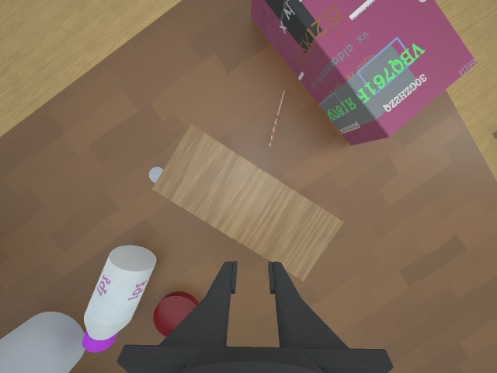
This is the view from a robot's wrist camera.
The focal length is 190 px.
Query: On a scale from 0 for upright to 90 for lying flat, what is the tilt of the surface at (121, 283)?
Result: 75 degrees
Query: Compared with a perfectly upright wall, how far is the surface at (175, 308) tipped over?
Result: 90 degrees
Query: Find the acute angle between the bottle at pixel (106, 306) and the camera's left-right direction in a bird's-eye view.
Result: 65 degrees
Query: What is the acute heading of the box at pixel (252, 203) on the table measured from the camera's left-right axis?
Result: 33 degrees
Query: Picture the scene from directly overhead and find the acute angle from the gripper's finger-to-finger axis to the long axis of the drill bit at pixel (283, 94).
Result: 75 degrees
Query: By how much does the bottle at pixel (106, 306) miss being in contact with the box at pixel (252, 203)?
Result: 8 centimeters
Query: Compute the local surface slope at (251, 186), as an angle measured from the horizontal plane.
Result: 0 degrees
